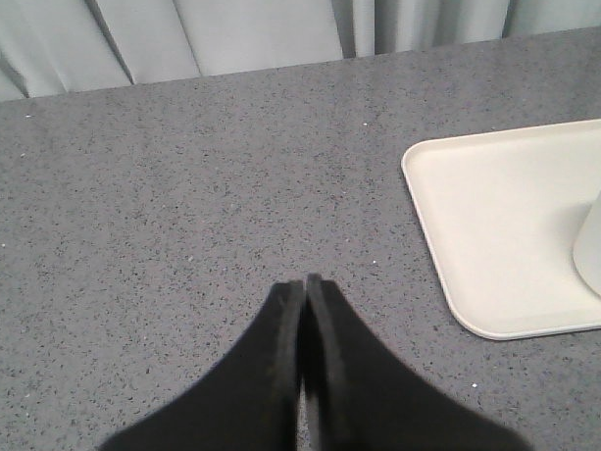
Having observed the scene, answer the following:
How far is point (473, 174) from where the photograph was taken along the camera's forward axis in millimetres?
473

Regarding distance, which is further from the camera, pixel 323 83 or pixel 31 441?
pixel 323 83

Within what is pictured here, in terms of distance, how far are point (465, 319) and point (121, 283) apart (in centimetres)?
29.2

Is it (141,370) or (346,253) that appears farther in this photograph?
(346,253)

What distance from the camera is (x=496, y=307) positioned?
1.246 ft

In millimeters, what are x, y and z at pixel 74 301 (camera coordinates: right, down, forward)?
(-196, 65, 425)

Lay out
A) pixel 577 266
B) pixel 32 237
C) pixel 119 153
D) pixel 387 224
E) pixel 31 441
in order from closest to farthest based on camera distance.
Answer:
pixel 31 441 → pixel 577 266 → pixel 387 224 → pixel 32 237 → pixel 119 153

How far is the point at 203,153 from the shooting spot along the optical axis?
1.754 feet

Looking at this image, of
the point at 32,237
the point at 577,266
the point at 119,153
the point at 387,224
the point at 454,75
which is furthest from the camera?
the point at 454,75

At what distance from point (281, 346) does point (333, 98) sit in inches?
20.61

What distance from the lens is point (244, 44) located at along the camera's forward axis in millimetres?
613

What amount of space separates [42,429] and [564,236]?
43.7cm

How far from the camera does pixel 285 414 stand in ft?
0.237

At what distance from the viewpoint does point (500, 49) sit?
613 mm

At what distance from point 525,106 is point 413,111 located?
123 millimetres

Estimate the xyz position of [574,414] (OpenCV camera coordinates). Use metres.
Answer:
(0.183, 0.126, 0.329)

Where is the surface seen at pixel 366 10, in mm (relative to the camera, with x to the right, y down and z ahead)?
(83, -272, 599)

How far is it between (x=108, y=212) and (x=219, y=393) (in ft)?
1.501

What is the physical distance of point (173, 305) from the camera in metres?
0.413

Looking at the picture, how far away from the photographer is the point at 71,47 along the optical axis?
580mm

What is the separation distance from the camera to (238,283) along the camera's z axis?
16.55 inches

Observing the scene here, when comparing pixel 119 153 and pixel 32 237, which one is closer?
pixel 32 237

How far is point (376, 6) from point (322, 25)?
0.080 meters
